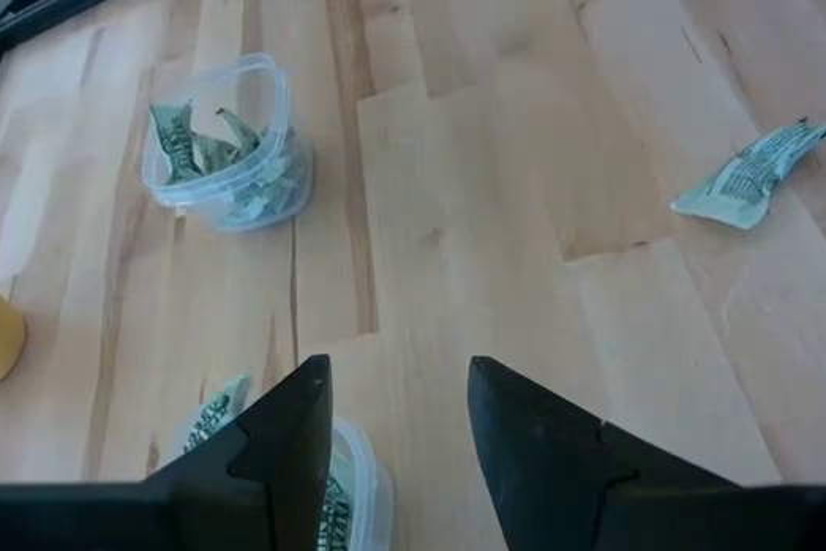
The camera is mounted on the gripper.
Quick one: lateral offset from the jaws to the pale green packet seen at [732, 199]?
Right: 5.5 inches.
The pale green packet seen at [732, 199] — how far ahead of the fingertips along the approach axis?
4.1 inches.
